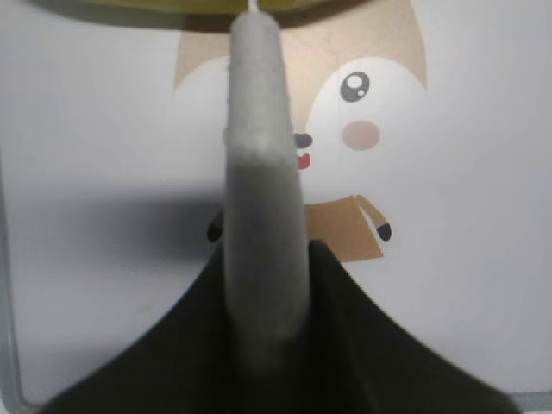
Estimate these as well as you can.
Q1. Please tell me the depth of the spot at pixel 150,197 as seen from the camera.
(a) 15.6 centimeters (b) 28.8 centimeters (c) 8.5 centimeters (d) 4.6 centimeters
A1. a

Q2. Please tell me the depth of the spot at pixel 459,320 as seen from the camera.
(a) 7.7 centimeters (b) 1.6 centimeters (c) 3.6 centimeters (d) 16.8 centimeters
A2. d

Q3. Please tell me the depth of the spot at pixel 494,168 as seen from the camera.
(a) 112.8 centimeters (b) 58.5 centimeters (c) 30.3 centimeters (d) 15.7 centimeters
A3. d

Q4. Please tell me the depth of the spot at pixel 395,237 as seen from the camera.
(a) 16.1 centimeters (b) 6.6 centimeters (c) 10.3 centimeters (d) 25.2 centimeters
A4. a

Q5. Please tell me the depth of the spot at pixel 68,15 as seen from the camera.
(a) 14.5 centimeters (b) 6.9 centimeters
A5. a

